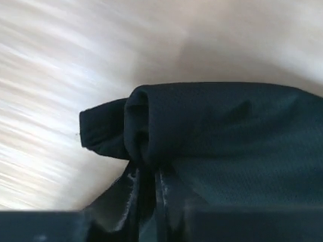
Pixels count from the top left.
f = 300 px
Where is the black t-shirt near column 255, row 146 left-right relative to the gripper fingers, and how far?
5.3 cm to the right.
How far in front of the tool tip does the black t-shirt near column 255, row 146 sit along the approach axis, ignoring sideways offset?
0.6 cm.
